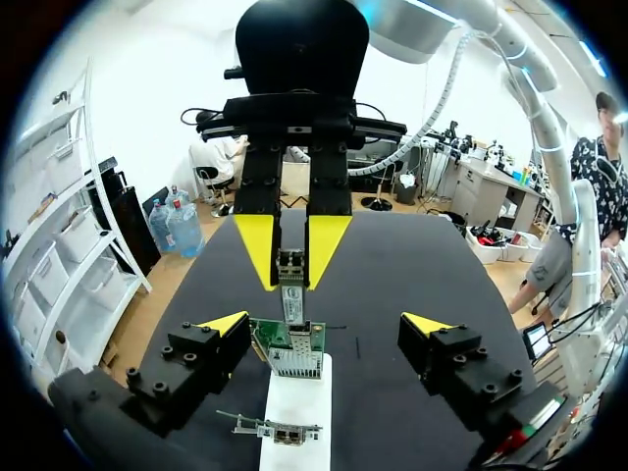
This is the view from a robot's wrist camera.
Does the small metal optical module at 291,295 or the white stand at 295,402 sit farther from the camera?
The white stand is more distant.
How far is the white stand at 295,402 to the small metal optical module at 291,295? (in inches)
Estimated: 7.6 inches.
Which object has the greater depth, the spot at 182,164 or the spot at 460,340?
It would be the spot at 182,164.
At what distance from the camera does the spot at 248,212 appear? (in inches)
Close to 3.7 inches.
What is the distance between the camera and the spot at 309,264? (in inches)
3.9 inches from the camera.
